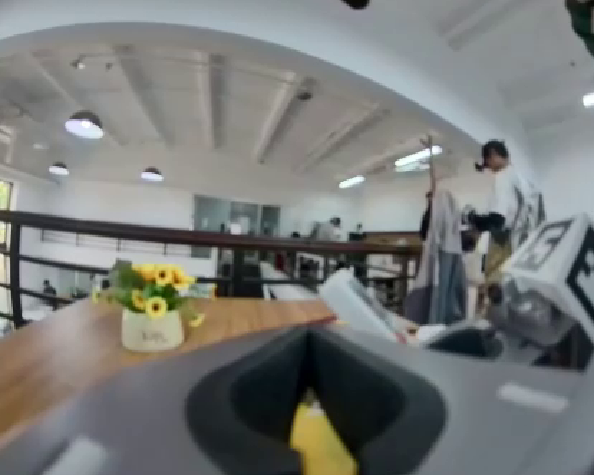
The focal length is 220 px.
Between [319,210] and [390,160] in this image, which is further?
[319,210]

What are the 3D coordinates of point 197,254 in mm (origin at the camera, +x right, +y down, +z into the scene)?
(-2874, 527, 5987)

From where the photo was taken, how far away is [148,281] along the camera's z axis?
0.358 metres

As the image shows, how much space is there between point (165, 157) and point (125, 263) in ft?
21.201

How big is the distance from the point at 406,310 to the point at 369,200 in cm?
571.2

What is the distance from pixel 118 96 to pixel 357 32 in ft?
15.504

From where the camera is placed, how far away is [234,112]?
14.079 ft

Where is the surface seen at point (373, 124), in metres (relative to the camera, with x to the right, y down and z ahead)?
(1.547, -2.275, 3.850)

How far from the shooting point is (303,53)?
3.568ft

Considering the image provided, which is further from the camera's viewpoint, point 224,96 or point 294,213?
point 294,213

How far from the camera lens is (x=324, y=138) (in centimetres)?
488.9

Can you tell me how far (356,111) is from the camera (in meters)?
3.721

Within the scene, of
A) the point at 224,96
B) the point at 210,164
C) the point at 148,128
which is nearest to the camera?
the point at 224,96

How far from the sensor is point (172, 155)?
5428 millimetres

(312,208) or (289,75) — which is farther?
(312,208)

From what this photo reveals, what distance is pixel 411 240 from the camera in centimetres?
515.8

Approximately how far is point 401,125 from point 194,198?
5.562 meters

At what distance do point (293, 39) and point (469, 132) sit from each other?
193.9 centimetres

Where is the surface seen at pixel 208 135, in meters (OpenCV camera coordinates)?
(-2.275, -2.560, 4.947)

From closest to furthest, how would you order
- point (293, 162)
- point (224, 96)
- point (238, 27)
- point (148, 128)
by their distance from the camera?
point (238, 27) < point (224, 96) < point (148, 128) < point (293, 162)

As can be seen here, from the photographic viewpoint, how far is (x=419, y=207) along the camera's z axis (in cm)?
506.6

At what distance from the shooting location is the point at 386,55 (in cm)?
133.4

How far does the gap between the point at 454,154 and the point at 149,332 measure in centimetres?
566.6
